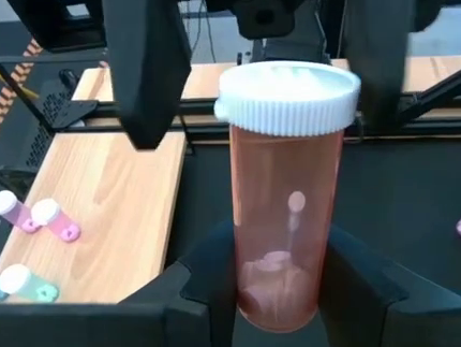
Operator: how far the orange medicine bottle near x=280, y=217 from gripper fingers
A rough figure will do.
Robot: 4 centimeters.
